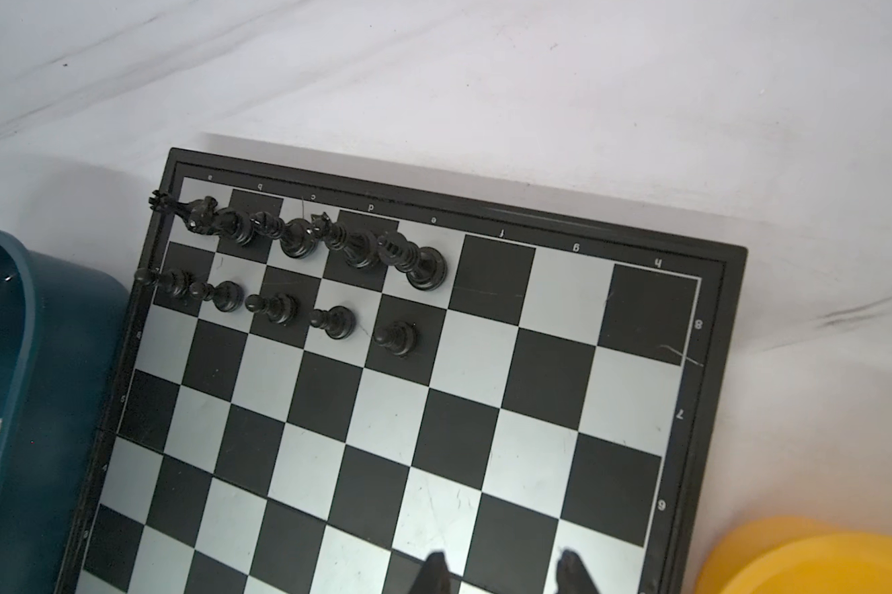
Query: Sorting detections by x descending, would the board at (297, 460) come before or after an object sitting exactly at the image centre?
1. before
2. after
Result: 2
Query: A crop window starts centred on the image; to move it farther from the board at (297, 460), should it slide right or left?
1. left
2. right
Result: 2
